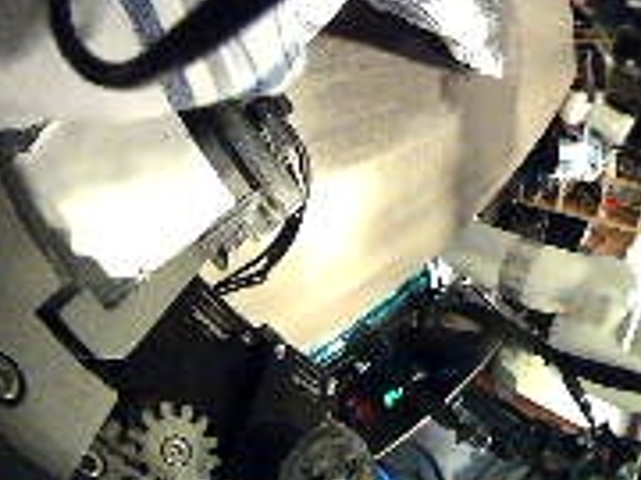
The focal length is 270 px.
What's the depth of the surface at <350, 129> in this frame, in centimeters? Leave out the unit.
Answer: 18.5
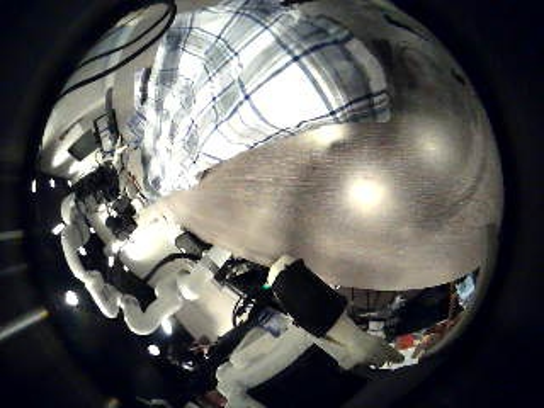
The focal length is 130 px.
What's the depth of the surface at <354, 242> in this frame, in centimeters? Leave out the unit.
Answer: 13.8
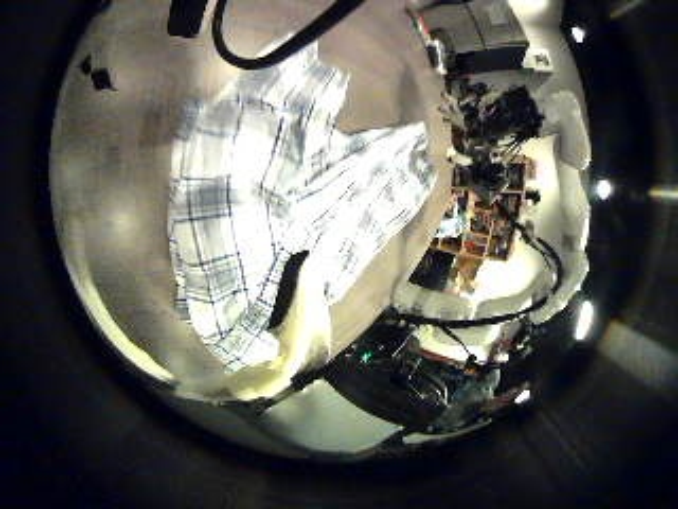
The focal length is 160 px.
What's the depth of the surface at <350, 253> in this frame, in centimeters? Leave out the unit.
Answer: 20.8
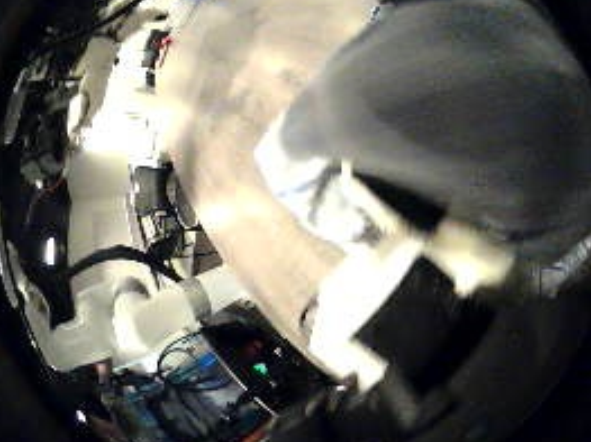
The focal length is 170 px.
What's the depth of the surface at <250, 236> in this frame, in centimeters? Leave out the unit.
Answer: 23.8
